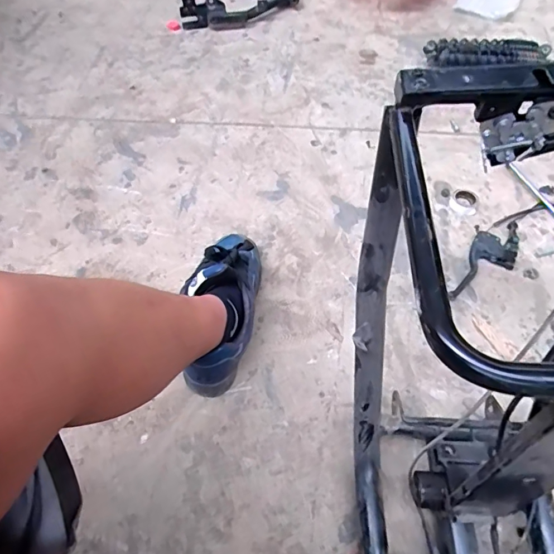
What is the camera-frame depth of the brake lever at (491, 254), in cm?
73.9
